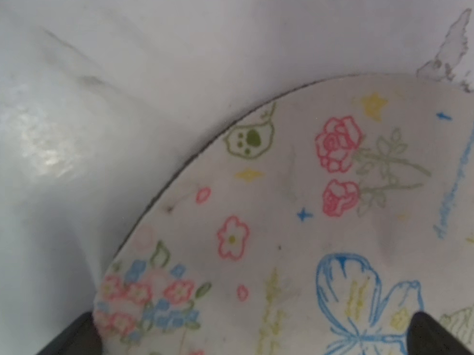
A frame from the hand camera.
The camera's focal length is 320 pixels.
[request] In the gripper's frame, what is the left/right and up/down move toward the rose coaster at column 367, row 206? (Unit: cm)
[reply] 3.4 cm right, then 2.6 cm up
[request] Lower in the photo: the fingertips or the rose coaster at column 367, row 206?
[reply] the fingertips
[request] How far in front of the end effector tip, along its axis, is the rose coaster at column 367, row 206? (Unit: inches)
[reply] 0.9 in
